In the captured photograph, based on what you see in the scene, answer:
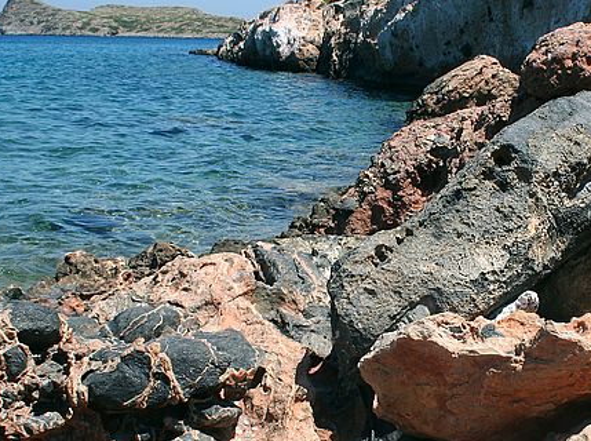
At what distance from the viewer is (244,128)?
2280 cm

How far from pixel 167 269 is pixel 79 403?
235 cm

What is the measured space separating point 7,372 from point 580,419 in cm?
290

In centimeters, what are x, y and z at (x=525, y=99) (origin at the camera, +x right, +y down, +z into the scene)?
(193, -102, 672)

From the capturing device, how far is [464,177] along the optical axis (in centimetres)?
495

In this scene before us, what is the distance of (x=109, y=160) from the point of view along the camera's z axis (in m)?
17.3

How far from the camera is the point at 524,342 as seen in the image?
3.45m

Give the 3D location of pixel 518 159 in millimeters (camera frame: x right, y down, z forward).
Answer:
(1339, -374, 4785)

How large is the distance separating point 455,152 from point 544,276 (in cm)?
351

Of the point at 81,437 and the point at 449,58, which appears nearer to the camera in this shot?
the point at 81,437

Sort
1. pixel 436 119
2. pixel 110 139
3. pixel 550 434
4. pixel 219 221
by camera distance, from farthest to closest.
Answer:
pixel 110 139 > pixel 219 221 > pixel 436 119 > pixel 550 434

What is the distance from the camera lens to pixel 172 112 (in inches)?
1063

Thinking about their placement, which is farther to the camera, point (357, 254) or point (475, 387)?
point (357, 254)

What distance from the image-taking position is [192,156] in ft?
59.1

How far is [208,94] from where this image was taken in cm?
3440

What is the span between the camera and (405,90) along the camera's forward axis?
38.3 meters

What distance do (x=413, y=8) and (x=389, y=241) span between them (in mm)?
32725

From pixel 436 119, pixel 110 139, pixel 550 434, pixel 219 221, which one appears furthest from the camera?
pixel 110 139

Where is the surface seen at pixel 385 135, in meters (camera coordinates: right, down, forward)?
(2.41, -2.26, 21.80)

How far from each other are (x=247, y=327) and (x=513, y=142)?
6.90 feet

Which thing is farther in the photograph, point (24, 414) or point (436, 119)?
point (436, 119)

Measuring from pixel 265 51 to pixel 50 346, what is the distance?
5099 centimetres

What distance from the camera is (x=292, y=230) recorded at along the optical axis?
10.1m
